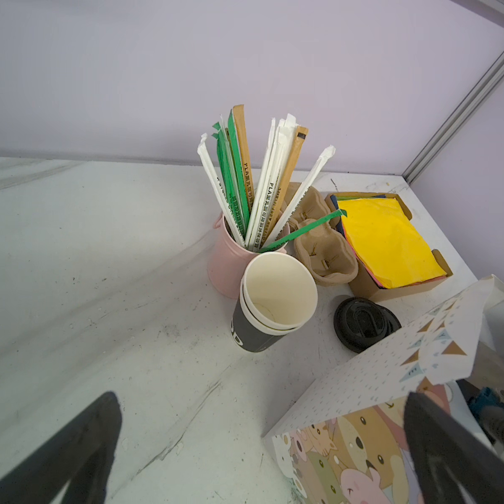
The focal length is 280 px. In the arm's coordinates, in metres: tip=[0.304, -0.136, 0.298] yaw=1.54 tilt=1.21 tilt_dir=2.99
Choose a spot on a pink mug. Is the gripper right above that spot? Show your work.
Pink mug: pixel (224, 266)
Spot straight below the gripper: (181, 478)
Error right in the picture ≈ 0.008 m
Error up in the picture ≈ 0.212 m
Picture right, in the arm's axes = (cos(yaw), sin(yaw)) = (cos(1.54), sin(1.54)) = (0.031, 1.000)
Picture up, in the arm's axes = (-sin(yaw), cos(yaw)) = (-1.000, 0.031)
Move = error right * picture right + error up * picture up = 0.008 * (0.031, 1.000) + 0.212 * (-1.000, 0.031) = (-0.212, 0.015) m
Target = tip + move = (0.304, -0.136) + (-0.212, 0.015) = (0.092, -0.121) m
Length of the move = sqrt((-0.212)^2 + 0.015^2) = 0.213 m
Lined up (within 0.02 m)? 0.213 >= 0.02, so no
